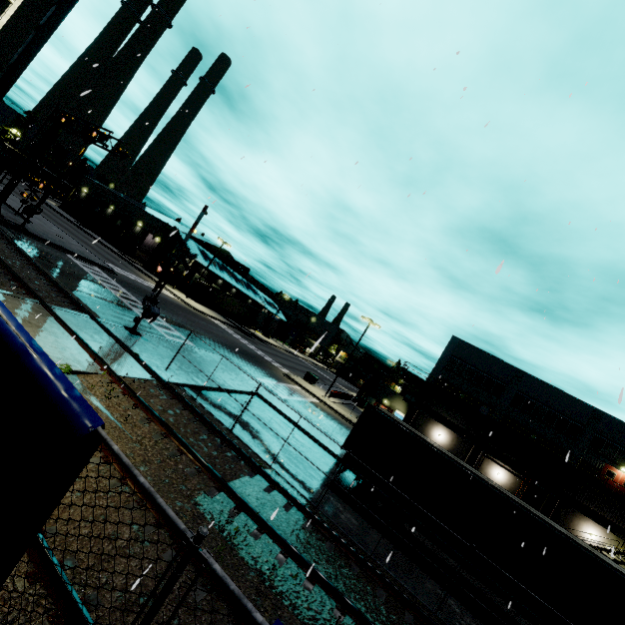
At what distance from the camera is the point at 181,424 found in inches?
399

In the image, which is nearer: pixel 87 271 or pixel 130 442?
pixel 130 442

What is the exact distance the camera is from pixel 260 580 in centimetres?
629

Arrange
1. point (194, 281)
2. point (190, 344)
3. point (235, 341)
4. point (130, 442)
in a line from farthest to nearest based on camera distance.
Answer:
point (194, 281)
point (235, 341)
point (190, 344)
point (130, 442)

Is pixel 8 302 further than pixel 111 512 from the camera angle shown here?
Yes

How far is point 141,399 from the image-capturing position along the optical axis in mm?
9621

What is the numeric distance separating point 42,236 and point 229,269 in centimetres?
3721

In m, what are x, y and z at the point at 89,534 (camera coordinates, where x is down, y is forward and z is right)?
(3.49, 5.00, -3.50)

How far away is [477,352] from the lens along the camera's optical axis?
3976 cm

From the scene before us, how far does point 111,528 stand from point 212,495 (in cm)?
271

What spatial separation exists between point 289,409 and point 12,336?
18.5 metres

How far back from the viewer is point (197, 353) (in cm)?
1976

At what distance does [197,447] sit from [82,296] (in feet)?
44.4

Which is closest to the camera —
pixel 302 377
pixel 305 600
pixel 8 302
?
pixel 305 600

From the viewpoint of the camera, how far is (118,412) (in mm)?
8840

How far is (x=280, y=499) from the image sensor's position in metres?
9.38

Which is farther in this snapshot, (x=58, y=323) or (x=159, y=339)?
(x=159, y=339)

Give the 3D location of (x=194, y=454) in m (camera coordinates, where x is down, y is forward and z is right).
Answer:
(3.85, 8.61, -3.19)

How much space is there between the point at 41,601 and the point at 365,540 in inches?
375

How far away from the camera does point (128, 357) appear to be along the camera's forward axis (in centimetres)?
1265

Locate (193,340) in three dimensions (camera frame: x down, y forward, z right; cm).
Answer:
(215, 2389, -892)

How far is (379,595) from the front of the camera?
794cm

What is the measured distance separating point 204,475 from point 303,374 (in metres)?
38.3
